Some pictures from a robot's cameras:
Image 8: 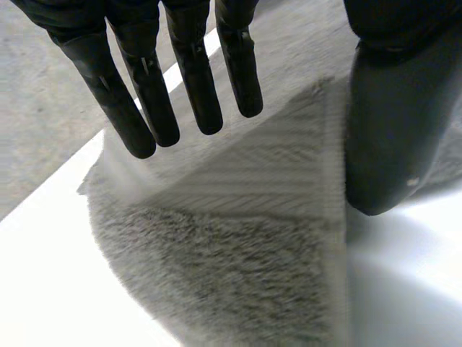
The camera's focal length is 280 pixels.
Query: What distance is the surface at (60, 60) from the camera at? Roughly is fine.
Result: Estimated at 21 inches.
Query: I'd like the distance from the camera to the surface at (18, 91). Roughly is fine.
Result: Close to 20 inches.
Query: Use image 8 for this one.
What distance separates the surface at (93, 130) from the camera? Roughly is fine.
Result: Somewhere near 23 inches.
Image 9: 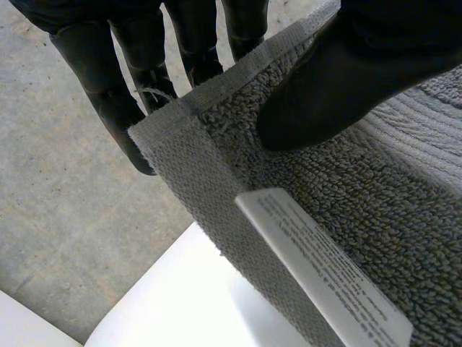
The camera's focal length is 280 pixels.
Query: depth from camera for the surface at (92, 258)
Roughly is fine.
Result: It's roughly 19 inches from the lens.
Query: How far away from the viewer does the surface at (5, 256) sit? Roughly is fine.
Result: About 18 inches from the camera.
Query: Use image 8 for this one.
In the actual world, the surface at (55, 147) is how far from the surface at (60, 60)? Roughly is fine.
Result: Straight line: 7 inches.
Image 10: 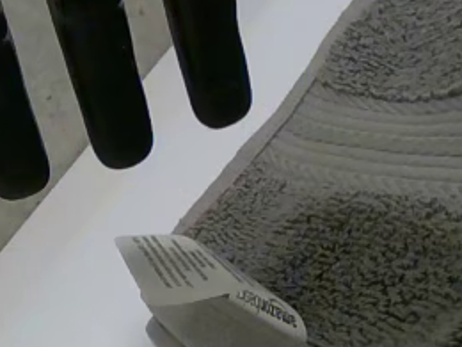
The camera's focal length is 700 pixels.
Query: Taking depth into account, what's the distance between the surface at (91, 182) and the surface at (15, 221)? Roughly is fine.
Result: About 4 inches.
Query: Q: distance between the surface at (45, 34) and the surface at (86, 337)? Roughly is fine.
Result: I'd say 13 inches.
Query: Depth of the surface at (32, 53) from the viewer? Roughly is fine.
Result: Roughly 23 inches.
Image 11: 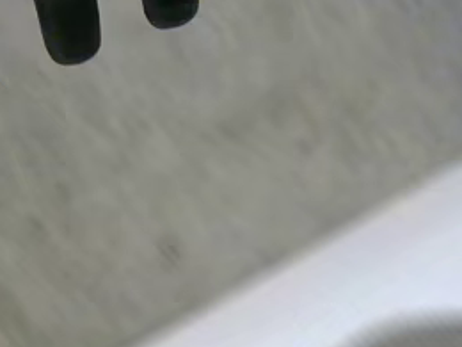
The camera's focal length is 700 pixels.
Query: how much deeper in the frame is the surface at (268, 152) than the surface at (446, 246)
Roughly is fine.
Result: 7 inches behind.
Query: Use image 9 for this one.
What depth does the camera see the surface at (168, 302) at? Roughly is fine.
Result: Roughly 14 inches from the viewpoint.
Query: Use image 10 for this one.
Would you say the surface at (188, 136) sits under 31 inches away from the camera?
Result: Yes.
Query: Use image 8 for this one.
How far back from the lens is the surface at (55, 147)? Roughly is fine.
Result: Roughly 22 inches.
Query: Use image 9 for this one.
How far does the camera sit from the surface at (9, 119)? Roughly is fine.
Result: The camera is 17 inches from the surface at (9, 119).
